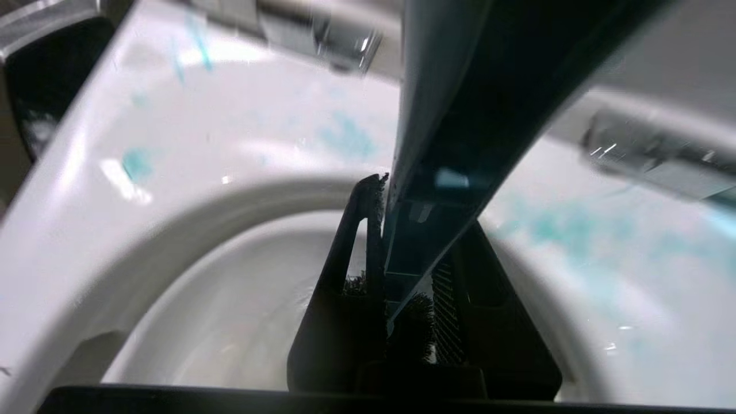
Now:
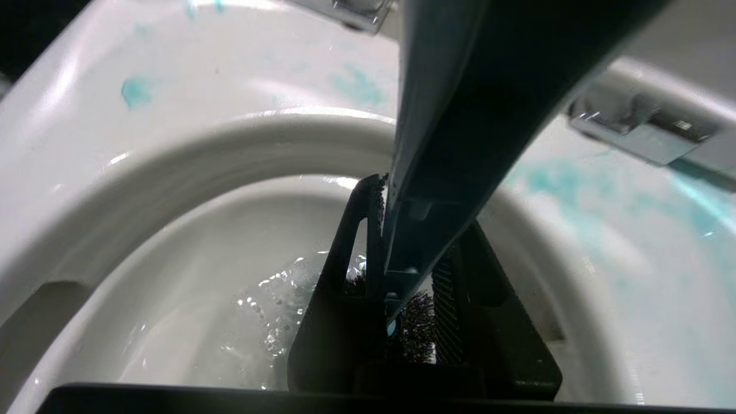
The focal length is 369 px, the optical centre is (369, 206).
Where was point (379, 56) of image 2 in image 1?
[369, 100]
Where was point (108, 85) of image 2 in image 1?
[113, 160]
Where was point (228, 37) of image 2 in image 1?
[218, 96]
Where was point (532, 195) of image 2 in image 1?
[537, 246]
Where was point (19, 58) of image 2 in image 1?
[62, 95]
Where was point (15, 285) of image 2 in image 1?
[56, 352]
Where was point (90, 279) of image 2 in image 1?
[124, 327]
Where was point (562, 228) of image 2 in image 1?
[569, 282]
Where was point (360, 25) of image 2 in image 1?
[349, 64]
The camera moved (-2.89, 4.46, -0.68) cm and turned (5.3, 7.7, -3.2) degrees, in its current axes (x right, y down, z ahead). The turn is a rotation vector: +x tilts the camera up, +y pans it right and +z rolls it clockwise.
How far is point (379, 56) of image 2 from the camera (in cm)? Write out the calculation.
In image 1: (369, 100)
Lens distortion: small
Corrected for the turn = (369, 100) rotated by (-5.3, -7.7, 3.2) degrees = (325, 134)
Shift in y = 134 - 56 = 78 px
Pixels from centre = 134 - 206 = -72 px
Depth = (focal length * move down - pixels from centre * move ahead) / shift = (369 * 4.46 - (-72) * (-0.68)) / 78 = (1645.74 - 48.96) / 78 = 1596.78 / 78 = 20.5 cm
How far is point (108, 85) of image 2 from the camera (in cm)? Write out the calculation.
In image 1: (113, 160)
Lens distortion: small
Corrected for the turn = (113, 160) rotated by (-5.3, -7.7, 3.2) degrees = (37, 174)
Shift in y = 174 - 85 = 89 px
Pixels from centre = 174 - 206 = -32 px
Depth = (focal length * move down - pixels from centre * move ahead) / shift = (369 * 4.46 - (-32) * (-0.68)) / 89 = (1645.74 - 21.76) / 89 = 1623.98 / 89 = 18.2 cm
